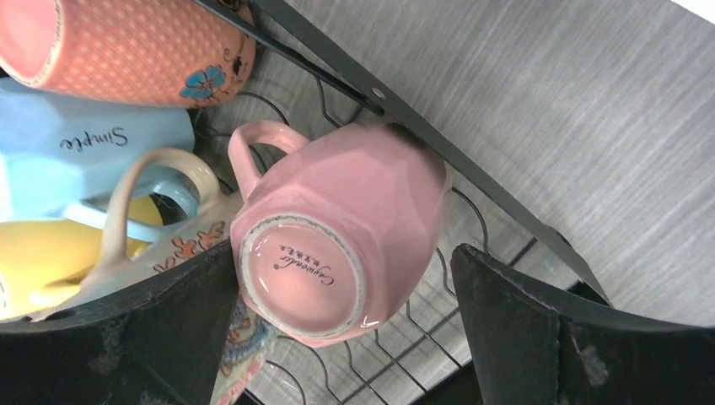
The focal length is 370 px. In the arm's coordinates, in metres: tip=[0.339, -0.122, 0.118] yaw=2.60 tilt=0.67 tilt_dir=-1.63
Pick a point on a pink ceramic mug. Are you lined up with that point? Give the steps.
Pink ceramic mug: pixel (335, 227)
Where the gripper would land if lowered vertically: (345, 251)
Gap right in the picture ≈ 0.007 m (as if seen from straight overhead; perspective puts the point's pixel left of the landing spot)
Gap up in the picture ≈ 0.021 m
Picture right, in the arm's axes = (cos(yaw), sin(yaw)) = (cos(2.60), sin(2.60)) = (-0.857, 0.516)
Picture up, in the arm's axes = (-sin(yaw), cos(yaw)) = (-0.516, -0.857)
Move = gap right × picture right + gap up × picture up = 0.007 × (-0.857, 0.516) + 0.021 × (-0.516, -0.857) = (-0.017, -0.014) m
New position = tip + move = (0.339, -0.122) + (-0.017, -0.014) = (0.322, -0.136) m
Length of the move = √((-0.017)² + (-0.014)²) = 0.022 m
Lined up (within 0.02 m)? 0.022 ≥ 0.02, so no
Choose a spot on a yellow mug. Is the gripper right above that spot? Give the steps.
Yellow mug: pixel (48, 248)
Where the gripper would land if lowered vertically: (345, 251)
Gap right in the picture ≈ -0.193 m
Gap up in the picture ≈ -0.026 m
Picture right, in the arm's axes = (cos(yaw), sin(yaw)) = (cos(2.60), sin(2.60)) = (-0.857, 0.516)
Picture up, in the arm's axes = (-sin(yaw), cos(yaw)) = (-0.516, -0.857)
Move = gap right × picture right + gap up × picture up = -0.193 × (-0.857, 0.516) + (-0.026) × (-0.516, -0.857) = (0.179, -0.077) m
New position = tip + move = (0.339, -0.122) + (0.179, -0.077) = (0.518, -0.199) m
Length of the move = √(0.179² + (-0.077)²) = 0.195 m
Lined up (within 0.02 m)? 0.195 ≥ 0.02, so no
